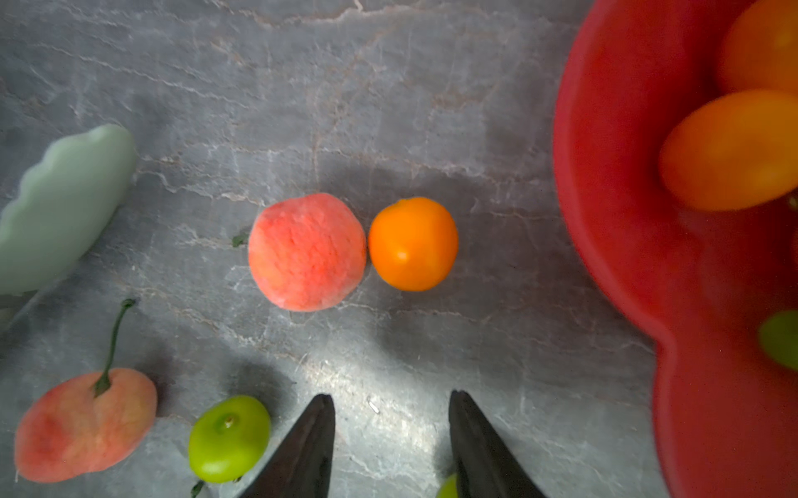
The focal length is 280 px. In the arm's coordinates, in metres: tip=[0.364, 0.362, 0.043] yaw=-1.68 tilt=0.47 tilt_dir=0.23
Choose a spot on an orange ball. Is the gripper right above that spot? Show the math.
Orange ball: pixel (414, 230)
Going straight down, the gripper lands at: (398, 366)
Gap right in the picture ≈ 0.008 m
Gap up in the picture ≈ 0.055 m
Picture right, in the arm's axes = (cos(yaw), sin(yaw)) = (cos(-1.68), sin(-1.68)) = (-0.109, -0.994)
Picture up, in the arm's axes = (-sin(yaw), cos(yaw)) = (0.994, -0.109)
Move = gap right × picture right + gap up × picture up = 0.008 × (-0.109, -0.994) + 0.055 × (0.994, -0.109) = (0.054, -0.014) m
Target = tip + move = (0.364, 0.362) + (0.054, -0.014) = (0.418, 0.348) m
Distance to move = √(0.054² + (-0.014)²) = 0.056 m
Lined up (within 0.02 m)? 0.056 ≥ 0.02, so no
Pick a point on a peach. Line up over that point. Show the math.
Peach: pixel (306, 235)
Going straight down, the gripper lands at: (398, 366)
Gap right in the picture ≈ -0.025 m
Gap up in the picture ≈ 0.054 m
Picture right, in the arm's axes = (cos(yaw), sin(yaw)) = (cos(-1.68), sin(-1.68)) = (-0.109, -0.994)
Picture up, in the arm's axes = (-sin(yaw), cos(yaw)) = (0.994, -0.109)
Move = gap right × picture right + gap up × picture up = -0.025 × (-0.109, -0.994) + 0.054 × (0.994, -0.109) = (0.056, 0.019) m
Target = tip + move = (0.364, 0.362) + (0.056, 0.019) = (0.420, 0.381) m
Distance to move = √(0.056² + 0.019²) = 0.059 m
Lined up already (within 0.02 m)? 0.059 ≥ 0.02, so no
